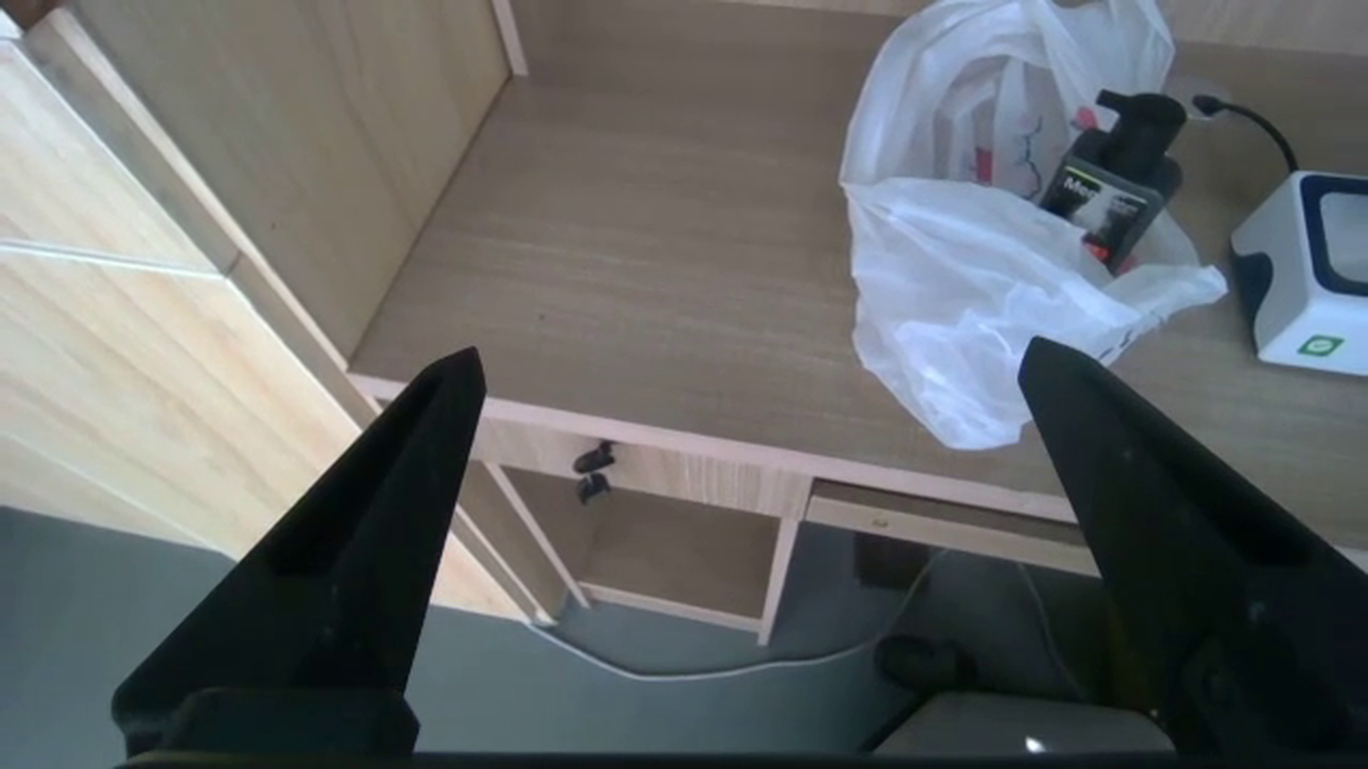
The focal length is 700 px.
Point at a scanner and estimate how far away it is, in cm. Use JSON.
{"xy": [1313, 268], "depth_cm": 42.4}
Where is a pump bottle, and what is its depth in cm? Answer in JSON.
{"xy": [1112, 182], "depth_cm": 41.2}
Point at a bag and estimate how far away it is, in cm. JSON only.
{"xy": [1005, 319], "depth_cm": 37.6}
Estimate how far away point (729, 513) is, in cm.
103.2
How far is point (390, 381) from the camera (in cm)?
46.7
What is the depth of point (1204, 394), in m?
0.449
